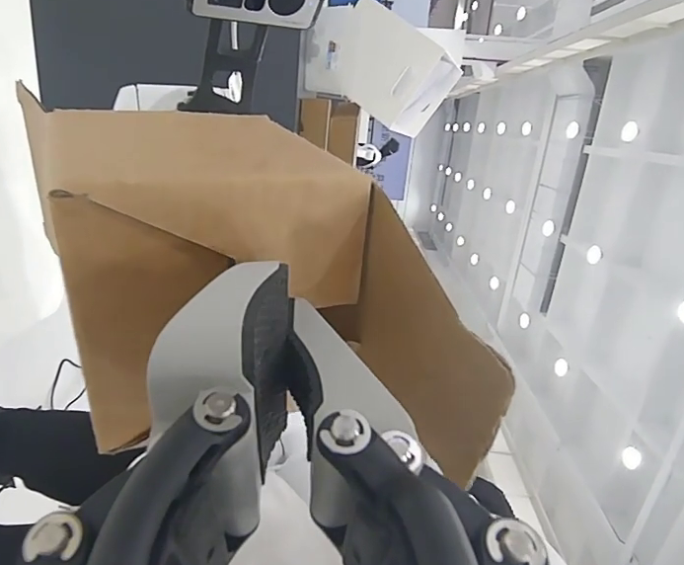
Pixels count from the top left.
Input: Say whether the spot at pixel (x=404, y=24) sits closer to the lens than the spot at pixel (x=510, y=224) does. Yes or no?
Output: Yes.
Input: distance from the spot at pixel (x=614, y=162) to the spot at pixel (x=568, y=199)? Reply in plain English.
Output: approx 84 cm
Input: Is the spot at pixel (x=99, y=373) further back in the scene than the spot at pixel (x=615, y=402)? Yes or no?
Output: No.
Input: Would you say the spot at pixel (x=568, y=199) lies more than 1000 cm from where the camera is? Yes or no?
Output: No.
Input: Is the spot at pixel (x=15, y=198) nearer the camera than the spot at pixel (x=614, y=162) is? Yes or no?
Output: Yes.
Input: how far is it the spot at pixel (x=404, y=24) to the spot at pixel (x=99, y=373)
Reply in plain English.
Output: Roughly 111 cm.
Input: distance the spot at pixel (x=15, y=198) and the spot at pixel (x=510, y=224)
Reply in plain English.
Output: Approximately 730 cm.
